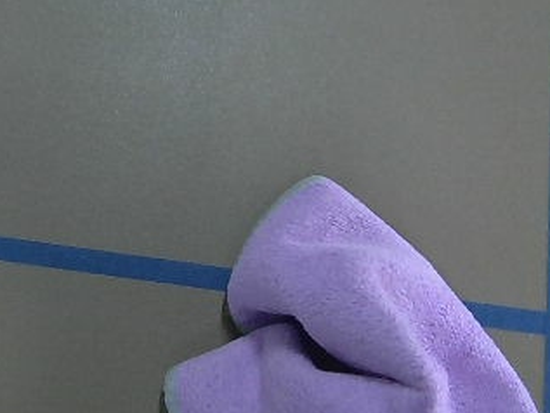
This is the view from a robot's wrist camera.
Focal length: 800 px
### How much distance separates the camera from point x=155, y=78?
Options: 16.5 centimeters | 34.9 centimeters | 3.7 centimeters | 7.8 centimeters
34.9 centimeters

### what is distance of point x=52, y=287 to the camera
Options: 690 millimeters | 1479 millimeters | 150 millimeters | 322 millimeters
322 millimeters

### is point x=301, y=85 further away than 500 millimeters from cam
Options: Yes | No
No

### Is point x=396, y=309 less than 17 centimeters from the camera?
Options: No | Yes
No

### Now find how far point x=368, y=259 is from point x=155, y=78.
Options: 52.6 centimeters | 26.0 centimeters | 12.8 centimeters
12.8 centimeters

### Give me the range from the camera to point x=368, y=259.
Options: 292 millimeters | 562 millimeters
292 millimeters

